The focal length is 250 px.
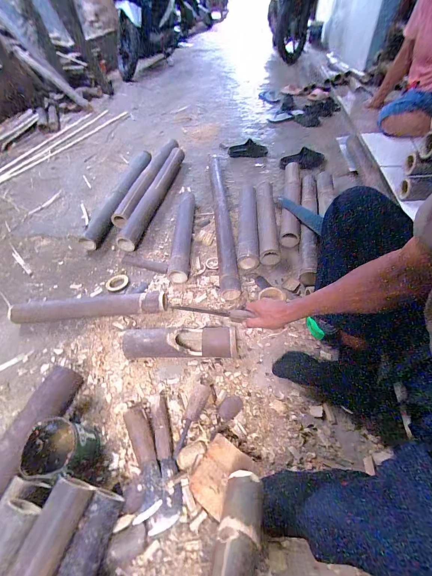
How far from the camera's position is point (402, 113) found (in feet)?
3.948

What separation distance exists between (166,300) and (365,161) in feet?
3.640

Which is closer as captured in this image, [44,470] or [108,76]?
[44,470]

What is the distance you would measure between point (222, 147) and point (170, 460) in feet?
4.924

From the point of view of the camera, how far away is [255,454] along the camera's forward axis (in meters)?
0.542

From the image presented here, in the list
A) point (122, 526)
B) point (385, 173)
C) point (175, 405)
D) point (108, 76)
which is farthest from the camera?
point (108, 76)

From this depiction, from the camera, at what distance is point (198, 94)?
7.235 ft

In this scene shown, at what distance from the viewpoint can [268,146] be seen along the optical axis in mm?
1472

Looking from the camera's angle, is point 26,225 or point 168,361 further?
point 26,225

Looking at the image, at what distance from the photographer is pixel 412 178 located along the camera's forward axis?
0.908 m

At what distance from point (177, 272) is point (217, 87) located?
7.138ft

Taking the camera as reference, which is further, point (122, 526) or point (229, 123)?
point (229, 123)

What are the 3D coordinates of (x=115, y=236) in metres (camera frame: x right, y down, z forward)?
(-0.400, -0.207, 1.004)

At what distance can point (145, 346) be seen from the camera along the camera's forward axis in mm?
678

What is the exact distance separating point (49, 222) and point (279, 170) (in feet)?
3.727

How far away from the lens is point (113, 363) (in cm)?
69.3

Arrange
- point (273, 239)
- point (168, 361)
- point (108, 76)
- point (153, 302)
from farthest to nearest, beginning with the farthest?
point (108, 76) > point (273, 239) > point (153, 302) > point (168, 361)

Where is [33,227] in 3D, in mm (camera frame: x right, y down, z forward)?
(-817, -268, 1121)

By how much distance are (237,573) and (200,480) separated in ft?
0.597

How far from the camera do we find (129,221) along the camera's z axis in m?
1.051

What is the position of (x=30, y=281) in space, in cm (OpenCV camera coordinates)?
(-68.0, -2.5, 92.1)

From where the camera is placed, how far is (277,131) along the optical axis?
5.078ft

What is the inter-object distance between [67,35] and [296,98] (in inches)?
71.91
